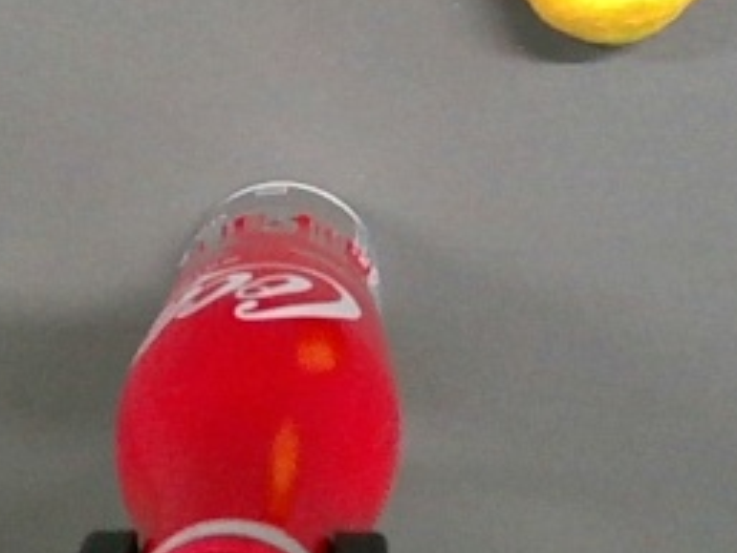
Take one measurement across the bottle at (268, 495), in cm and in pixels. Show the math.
Actual size ~ 4.1 cm
Opposite edges: (125, 492), (386, 499)
Size in the image = sqrt((386 - 125)**2 + (499 - 492)**2) = 261 px
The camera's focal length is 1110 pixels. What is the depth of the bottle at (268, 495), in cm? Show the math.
Distance = focal length * actual size / size in the image = 1110 * 4.1 / 261 = 17.4 cm
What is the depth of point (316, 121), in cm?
29.5
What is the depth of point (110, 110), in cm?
29.5
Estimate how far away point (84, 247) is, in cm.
30.4
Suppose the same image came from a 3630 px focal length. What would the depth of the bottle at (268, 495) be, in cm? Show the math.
Distance = focal length * actual size / size in the image = 3630 * 4.1 / 261 = 57.0 cm
